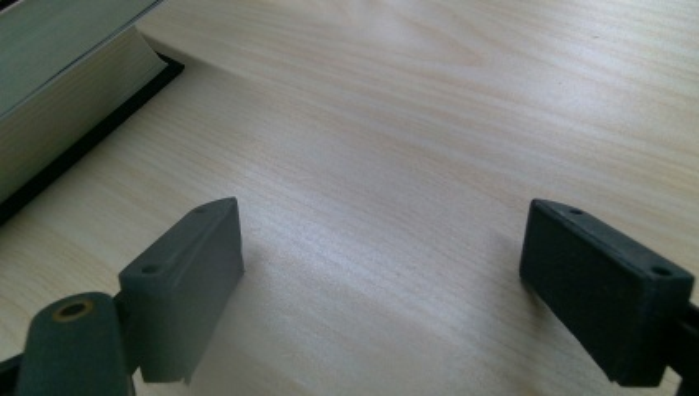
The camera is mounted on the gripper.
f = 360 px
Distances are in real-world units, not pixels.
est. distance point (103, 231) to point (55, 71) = 1.9 inches
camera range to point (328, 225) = 4.4 inches
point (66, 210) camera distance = 4.5 inches
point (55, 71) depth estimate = 3.6 inches
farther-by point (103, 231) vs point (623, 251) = 1.7 inches
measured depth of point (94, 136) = 5.0 inches
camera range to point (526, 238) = 3.4 inches
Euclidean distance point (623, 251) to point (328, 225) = 2.9 inches
